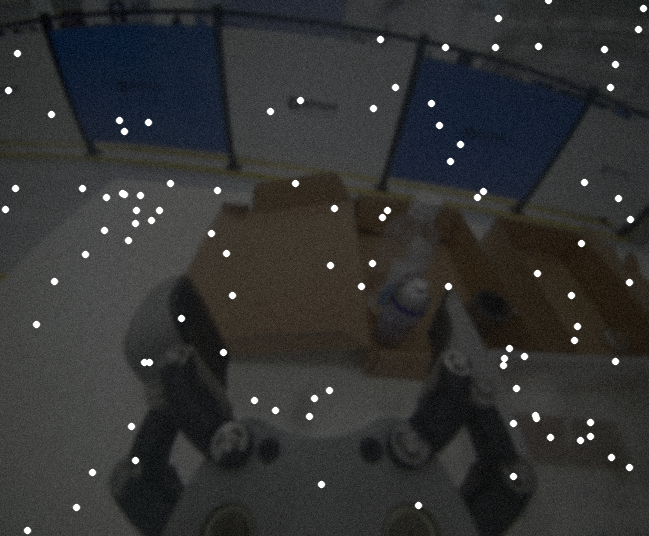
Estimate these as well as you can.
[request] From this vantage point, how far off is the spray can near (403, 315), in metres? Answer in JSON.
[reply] {"estimate_m": 0.27}
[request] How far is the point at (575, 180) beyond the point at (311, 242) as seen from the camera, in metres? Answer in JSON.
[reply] {"estimate_m": 1.71}
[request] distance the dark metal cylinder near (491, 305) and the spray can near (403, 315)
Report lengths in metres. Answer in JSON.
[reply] {"estimate_m": 0.15}
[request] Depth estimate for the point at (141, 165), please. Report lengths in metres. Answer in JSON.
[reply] {"estimate_m": 2.21}
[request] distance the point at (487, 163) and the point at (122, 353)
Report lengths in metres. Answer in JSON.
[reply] {"estimate_m": 2.81}
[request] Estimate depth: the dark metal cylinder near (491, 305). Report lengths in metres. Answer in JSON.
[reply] {"estimate_m": 0.32}
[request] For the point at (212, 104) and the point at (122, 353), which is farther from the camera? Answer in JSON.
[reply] {"estimate": "point at (212, 104)"}
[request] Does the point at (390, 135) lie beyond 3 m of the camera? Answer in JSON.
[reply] {"estimate": false}
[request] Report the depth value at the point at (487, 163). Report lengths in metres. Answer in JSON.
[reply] {"estimate_m": 2.14}
